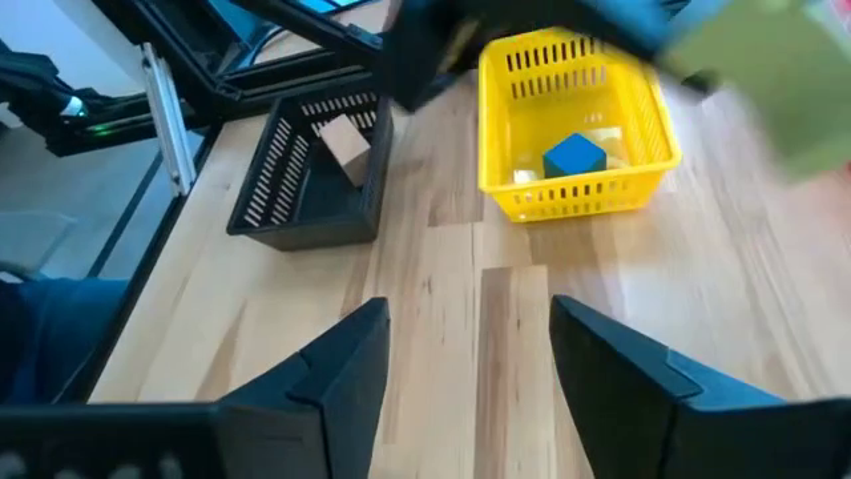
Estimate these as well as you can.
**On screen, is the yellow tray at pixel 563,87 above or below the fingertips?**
Above

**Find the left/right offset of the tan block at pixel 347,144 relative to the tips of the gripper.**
Left by 85 millimetres

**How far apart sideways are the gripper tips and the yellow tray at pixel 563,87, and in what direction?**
Right by 96 millimetres

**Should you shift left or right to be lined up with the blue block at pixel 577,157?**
Right

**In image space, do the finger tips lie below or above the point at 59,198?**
Below

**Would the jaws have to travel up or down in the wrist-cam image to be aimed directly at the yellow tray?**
Up

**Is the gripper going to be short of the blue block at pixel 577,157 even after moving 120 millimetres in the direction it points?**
Yes

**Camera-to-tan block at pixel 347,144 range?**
368 millimetres

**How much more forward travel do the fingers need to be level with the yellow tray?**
286 millimetres

